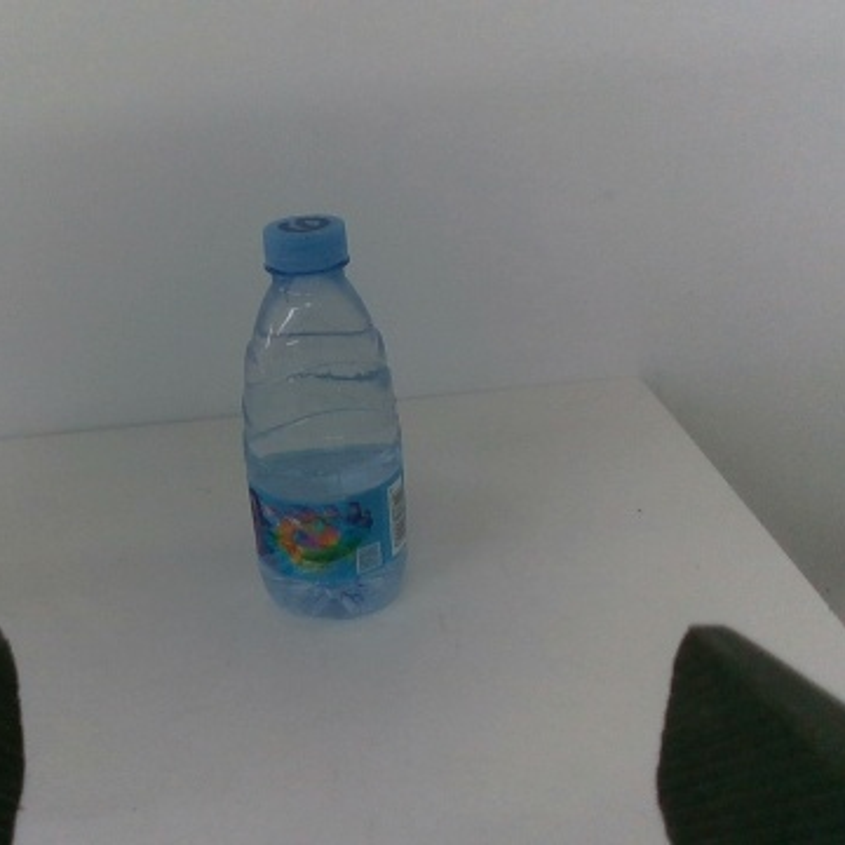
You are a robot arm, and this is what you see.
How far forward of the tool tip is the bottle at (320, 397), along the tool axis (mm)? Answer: The bottle at (320, 397): 285 millimetres.
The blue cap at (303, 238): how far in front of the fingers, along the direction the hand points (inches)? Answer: Roughly 11.5 inches ahead of the tips.
